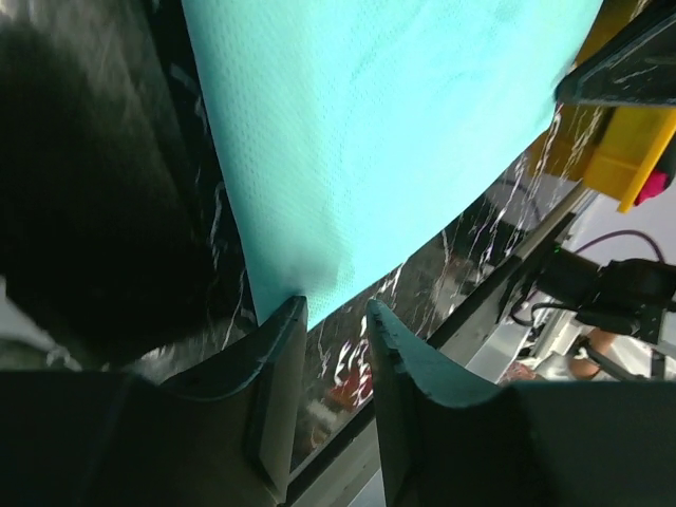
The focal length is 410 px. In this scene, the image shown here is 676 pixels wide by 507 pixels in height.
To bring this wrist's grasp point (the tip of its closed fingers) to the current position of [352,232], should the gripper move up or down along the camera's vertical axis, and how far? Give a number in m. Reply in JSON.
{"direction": "up", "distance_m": 0.029}

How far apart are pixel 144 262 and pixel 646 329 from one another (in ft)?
1.676

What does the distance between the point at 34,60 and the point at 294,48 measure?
5.2 cm

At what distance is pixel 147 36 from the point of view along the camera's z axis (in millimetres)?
76

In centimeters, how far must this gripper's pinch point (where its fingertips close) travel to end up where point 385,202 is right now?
5.0

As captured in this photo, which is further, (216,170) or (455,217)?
(455,217)

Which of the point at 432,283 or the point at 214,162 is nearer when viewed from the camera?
the point at 214,162

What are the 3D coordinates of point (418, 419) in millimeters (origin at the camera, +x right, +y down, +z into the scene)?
(14, 28, 71)

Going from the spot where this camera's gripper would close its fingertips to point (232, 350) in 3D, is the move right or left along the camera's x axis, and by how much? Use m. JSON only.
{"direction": "left", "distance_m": 0.023}

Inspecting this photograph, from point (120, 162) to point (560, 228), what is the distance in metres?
0.555

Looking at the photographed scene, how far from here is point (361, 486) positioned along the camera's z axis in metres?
0.388

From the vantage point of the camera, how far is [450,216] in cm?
22.6

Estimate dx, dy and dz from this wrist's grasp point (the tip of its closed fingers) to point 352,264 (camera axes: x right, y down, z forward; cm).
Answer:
(0.7, -1.6, 1.9)

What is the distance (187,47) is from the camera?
0.269ft

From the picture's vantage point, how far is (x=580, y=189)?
0.547m

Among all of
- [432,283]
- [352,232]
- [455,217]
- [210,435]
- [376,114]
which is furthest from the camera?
[432,283]

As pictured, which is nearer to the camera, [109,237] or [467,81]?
[109,237]

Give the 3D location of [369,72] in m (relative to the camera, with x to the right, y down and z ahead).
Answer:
(0.009, -0.055, 0.123)

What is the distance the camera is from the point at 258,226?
0.118 m

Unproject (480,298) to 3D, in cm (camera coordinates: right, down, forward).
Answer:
(14.1, 4.1, 41.3)

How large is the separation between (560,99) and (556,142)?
0.336 feet

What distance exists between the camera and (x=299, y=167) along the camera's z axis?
0.389ft

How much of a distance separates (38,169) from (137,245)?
2.7 centimetres

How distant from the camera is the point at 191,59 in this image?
3.31 inches

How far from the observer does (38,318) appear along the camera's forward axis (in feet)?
0.281

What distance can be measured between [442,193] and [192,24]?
0.148m

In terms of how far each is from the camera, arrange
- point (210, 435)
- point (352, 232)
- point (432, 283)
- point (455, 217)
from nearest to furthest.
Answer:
point (210, 435) < point (352, 232) < point (455, 217) < point (432, 283)
